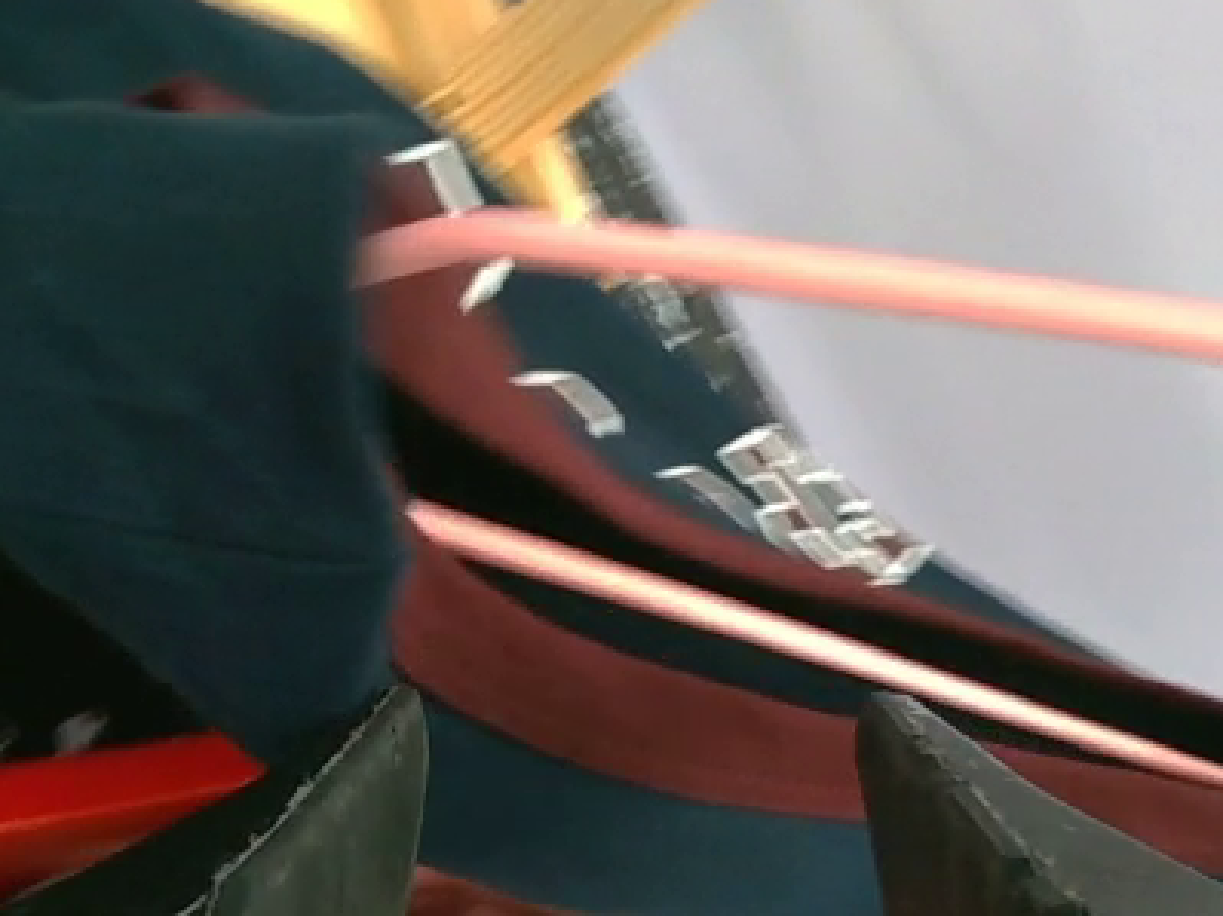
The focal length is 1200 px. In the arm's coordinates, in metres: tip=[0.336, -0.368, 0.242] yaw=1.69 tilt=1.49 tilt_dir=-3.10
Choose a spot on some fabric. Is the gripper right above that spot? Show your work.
Fabric: pixel (645, 773)
Going straight down, the gripper lands at: (523, 779)
Error right in the picture ≈ 0.014 m
Error up in the picture ≈ 0.003 m
Picture right, in the arm's axes = (cos(yaw), sin(yaw)) = (cos(1.69), sin(1.69)) = (-0.119, 0.993)
Picture up, in the arm's axes = (-sin(yaw), cos(yaw)) = (-0.993, -0.119)
Move = error right × picture right + error up × picture up = 0.014 × (-0.119, 0.993) + 0.003 × (-0.993, -0.119) = (-0.005, 0.014) m
Target = tip + move = (0.336, -0.368) + (-0.005, 0.014) = (0.331, -0.354) m
Length of the move = √((-0.005)² + 0.014²) = 0.015 m
Lined up (within 0.02 m)? 0.015 < 0.02, so yes
